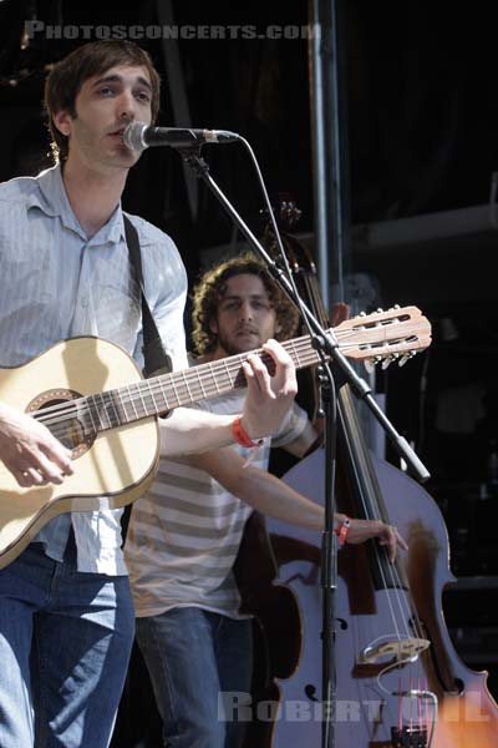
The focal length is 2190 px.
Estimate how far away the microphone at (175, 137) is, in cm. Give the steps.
Edges: (124, 132), (236, 142)
Physical span across the view ~ 23.5 cm
Apparent span = sqrt((236 - 124)**2 + (142 - 132)**2) = 112 px
Distance = focal length * physical span / apparent span = 2190 * 23.5 / 112 = 459.5 cm
